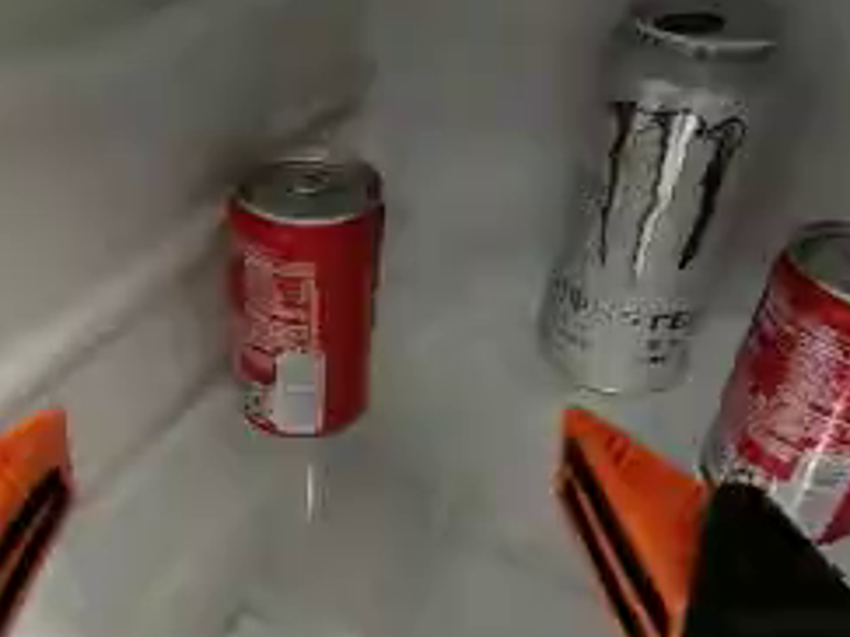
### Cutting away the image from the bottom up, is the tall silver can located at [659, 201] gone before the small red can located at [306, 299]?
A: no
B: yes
A

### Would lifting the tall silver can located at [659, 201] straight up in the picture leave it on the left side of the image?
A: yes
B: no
B

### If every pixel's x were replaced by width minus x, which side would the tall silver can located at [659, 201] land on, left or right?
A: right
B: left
B

